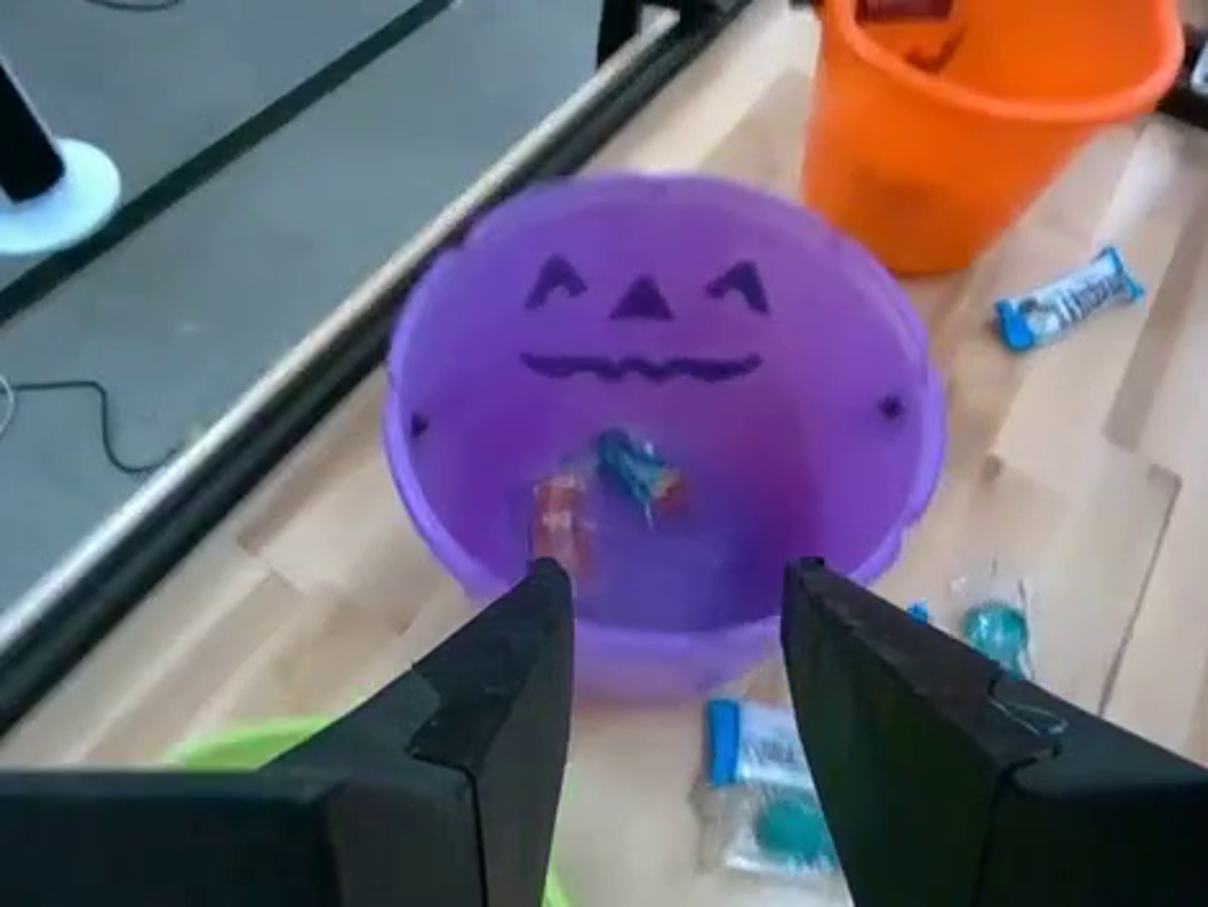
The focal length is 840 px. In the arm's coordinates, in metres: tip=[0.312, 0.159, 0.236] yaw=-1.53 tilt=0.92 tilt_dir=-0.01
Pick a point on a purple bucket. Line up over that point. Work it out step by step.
Purple bucket: at (660, 421)
Going straight down, the gripper lands at: (598, 847)
Gap right in the picture ≈ 0.028 m
Gap up in the picture ≈ 0.179 m
Picture right, in the arm's axes = (cos(yaw), sin(yaw)) = (cos(-1.53), sin(-1.53)) = (0.041, -0.999)
Picture up, in the arm's axes = (-sin(yaw), cos(yaw)) = (0.999, 0.041)
Move = gap right × picture right + gap up × picture up = 0.028 × (0.041, -0.999) + 0.179 × (0.999, 0.041) = (0.180, -0.021) m
New position = tip + move = (0.312, 0.159) + (0.180, -0.021) = (0.492, 0.138) m
Distance to move = √(0.180² + (-0.021)²) = 0.181 m
Lined up before moving (within 0.02 m)? 0.181 ≥ 0.02, so no
